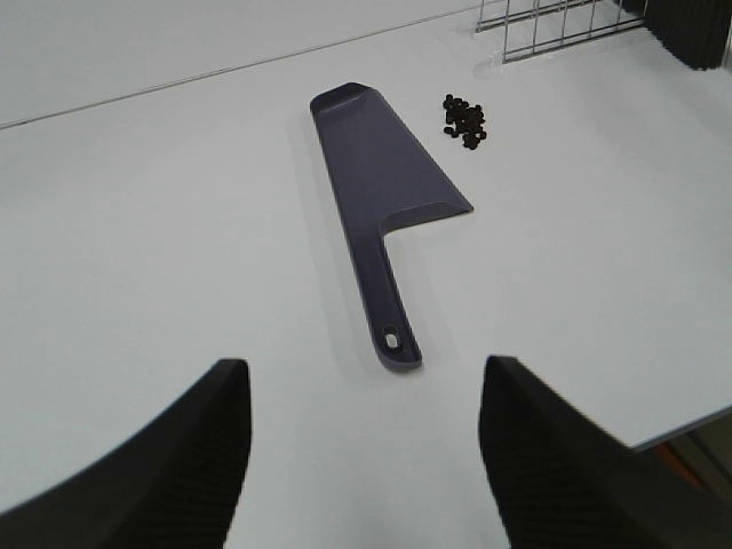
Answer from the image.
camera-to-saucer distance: can't see any saucer
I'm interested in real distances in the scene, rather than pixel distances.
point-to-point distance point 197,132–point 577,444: 60 centimeters
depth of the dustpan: 52 centimeters
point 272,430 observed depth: 39 centimeters
